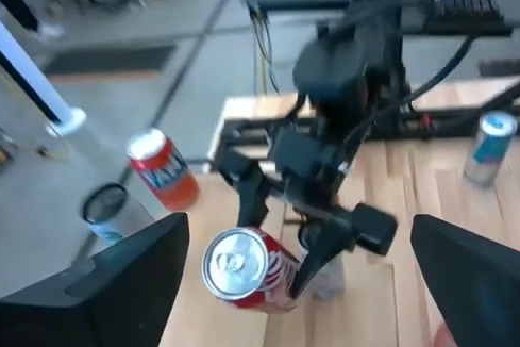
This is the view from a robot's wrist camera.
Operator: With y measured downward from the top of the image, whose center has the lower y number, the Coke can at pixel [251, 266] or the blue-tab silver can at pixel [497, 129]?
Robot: the blue-tab silver can
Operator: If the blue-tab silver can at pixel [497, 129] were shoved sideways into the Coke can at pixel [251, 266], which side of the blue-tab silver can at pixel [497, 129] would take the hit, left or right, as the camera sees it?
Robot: left
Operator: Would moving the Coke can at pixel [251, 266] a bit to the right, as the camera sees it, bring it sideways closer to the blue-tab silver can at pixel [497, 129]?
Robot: yes
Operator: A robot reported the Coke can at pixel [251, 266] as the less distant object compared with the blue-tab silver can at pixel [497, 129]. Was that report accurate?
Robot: yes
